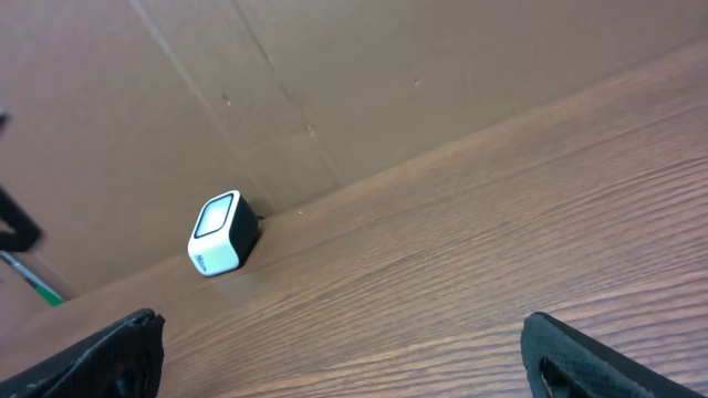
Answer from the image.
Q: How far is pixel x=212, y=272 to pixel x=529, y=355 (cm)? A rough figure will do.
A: ~57 cm.
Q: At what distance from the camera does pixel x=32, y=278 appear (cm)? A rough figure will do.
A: ~92 cm.
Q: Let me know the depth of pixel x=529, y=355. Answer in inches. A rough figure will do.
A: ~4 in.
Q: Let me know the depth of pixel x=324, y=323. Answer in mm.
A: ~378 mm.
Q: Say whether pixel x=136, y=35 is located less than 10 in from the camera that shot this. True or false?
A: False.
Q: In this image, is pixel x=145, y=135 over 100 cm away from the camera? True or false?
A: False.
